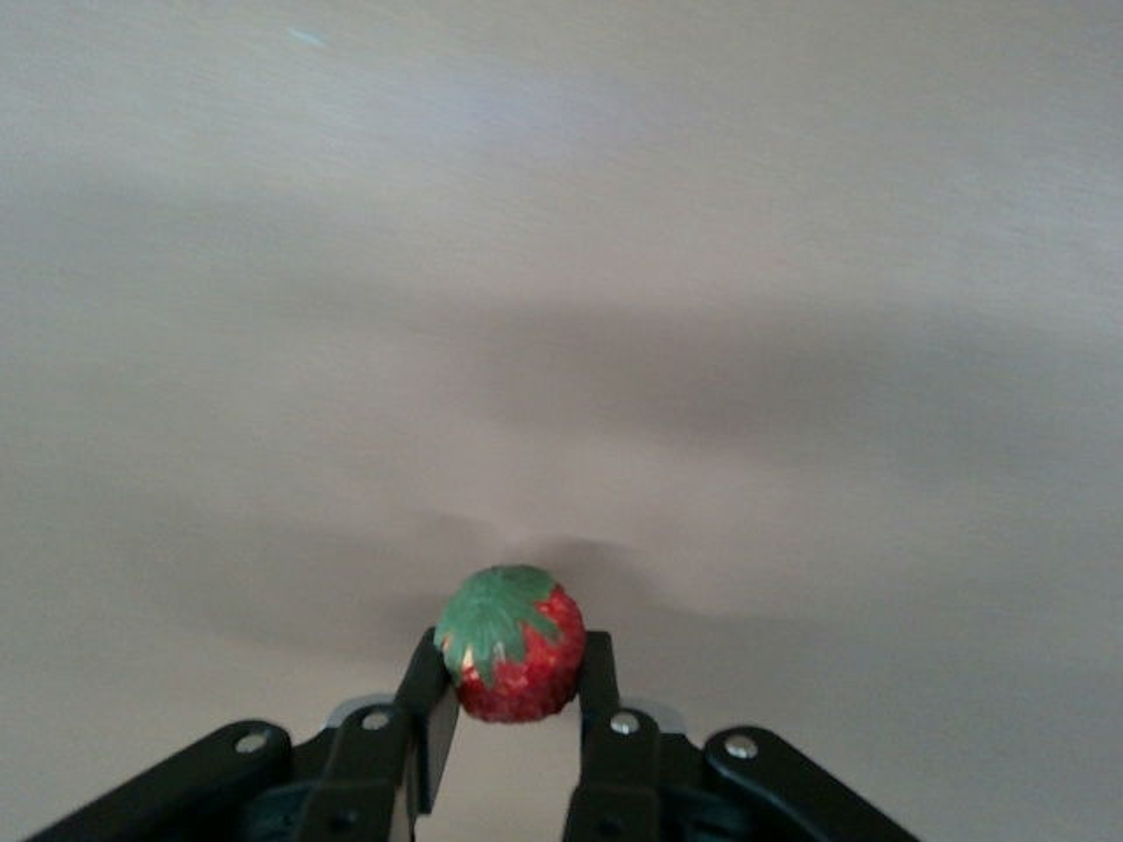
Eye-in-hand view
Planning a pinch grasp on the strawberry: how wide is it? Roughly 3.0 cm
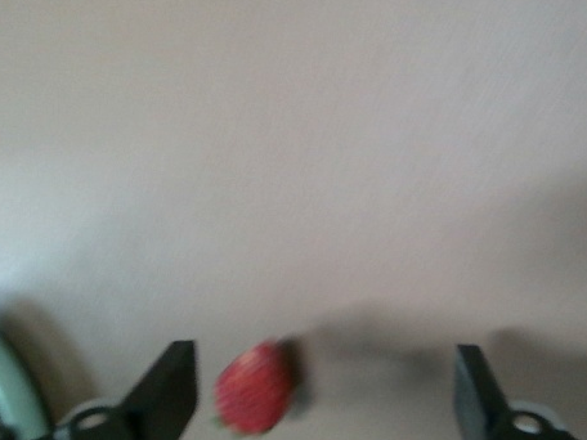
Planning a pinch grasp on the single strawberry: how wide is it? Roughly 3.4 cm
